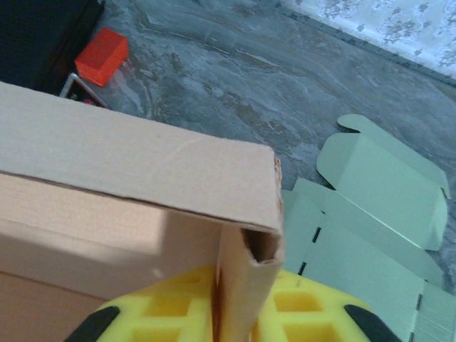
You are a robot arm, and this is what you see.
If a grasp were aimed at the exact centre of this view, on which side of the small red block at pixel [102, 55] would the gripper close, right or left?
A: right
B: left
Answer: A
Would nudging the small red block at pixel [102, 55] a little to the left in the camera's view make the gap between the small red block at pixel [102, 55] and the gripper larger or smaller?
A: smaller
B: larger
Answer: B
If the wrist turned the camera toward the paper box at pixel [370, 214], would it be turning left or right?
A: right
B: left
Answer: A
